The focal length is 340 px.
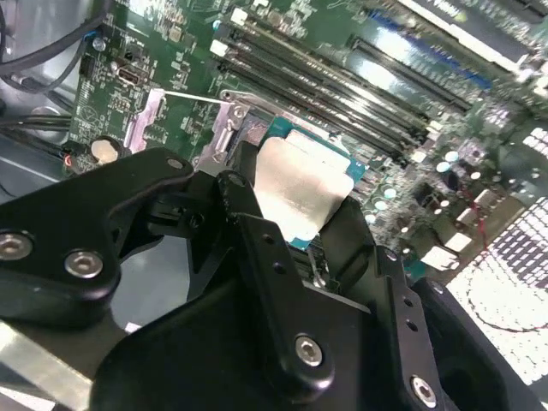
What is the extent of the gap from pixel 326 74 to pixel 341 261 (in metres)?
0.138

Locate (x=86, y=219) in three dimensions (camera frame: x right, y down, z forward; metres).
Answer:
(-0.039, 0.003, 0.070)

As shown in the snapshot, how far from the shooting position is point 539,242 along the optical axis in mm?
277

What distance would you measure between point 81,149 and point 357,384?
0.262 meters

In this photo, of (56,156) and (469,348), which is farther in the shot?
(56,156)

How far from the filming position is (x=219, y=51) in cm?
20.2

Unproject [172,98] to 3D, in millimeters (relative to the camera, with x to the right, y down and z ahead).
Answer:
(-70, -74, 236)

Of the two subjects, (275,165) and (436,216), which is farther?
(436,216)

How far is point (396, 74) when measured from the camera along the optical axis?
8.63 inches

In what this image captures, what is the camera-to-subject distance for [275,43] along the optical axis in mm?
212

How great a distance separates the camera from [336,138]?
0.244m

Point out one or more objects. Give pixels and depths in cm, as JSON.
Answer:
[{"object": "cpu", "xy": [295, 187], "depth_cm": 14.0}]

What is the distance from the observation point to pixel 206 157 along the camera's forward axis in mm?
250

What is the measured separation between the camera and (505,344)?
1.228 feet

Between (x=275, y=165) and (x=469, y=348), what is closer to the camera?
(x=469, y=348)

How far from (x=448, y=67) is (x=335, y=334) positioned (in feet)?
0.678

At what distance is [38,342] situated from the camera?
0.054m
